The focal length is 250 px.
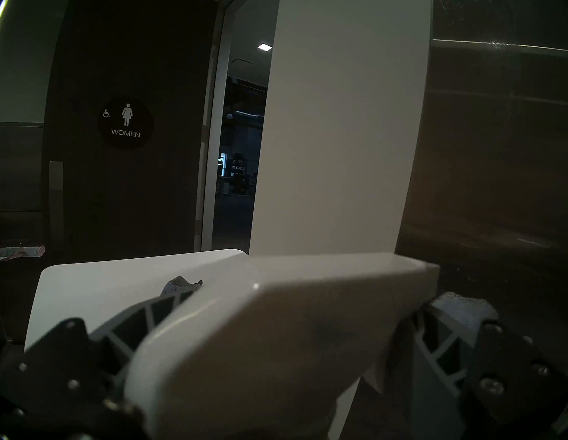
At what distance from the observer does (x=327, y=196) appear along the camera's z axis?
279 millimetres

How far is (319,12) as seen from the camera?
285mm

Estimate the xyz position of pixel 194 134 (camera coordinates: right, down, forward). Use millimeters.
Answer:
(-583, -560, 1585)

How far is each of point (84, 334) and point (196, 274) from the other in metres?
0.71

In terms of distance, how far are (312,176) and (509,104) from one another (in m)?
0.21

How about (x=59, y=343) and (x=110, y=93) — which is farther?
(x=110, y=93)

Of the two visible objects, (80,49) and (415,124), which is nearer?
(415,124)

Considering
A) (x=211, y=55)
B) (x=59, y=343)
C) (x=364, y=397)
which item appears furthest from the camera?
(x=211, y=55)

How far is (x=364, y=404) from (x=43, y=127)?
171.2 centimetres

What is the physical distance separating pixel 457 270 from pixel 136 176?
164.9 centimetres

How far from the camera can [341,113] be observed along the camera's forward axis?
260mm

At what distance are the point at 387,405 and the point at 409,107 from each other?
22.9 centimetres

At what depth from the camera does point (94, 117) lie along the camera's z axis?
121.4 centimetres

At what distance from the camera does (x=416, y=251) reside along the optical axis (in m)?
0.14

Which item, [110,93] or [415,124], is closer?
[415,124]

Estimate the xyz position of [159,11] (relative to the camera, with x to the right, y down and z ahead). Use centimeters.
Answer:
(-73.1, -123.4, 124.5)

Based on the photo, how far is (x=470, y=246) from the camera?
0.12 meters

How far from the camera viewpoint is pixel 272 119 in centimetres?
38.2

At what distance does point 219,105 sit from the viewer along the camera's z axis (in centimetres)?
164.7

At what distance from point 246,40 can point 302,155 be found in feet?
9.88

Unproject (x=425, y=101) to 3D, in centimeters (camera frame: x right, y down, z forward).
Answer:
(8.3, -7.0, 13.7)

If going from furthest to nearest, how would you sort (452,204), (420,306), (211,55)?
(211,55)
(452,204)
(420,306)

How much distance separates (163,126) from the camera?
145.2 centimetres
